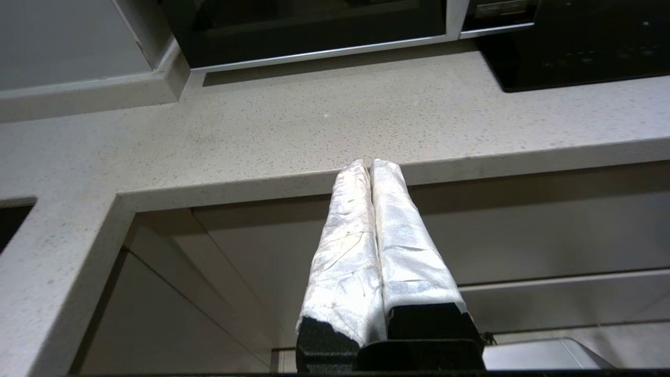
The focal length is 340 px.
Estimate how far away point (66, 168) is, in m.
0.434
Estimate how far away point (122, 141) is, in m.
0.451
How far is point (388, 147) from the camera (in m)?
0.389
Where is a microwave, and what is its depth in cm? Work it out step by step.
Pixel: (236, 34)
Opposite edges: (174, 35), (480, 35)
Span in the image = 480 - 174 = 306 px
Physical span ≈ 41.1 cm
Depth = focal length * physical span / span in the image = 340 * 41.1 / 306 = 45.7 cm
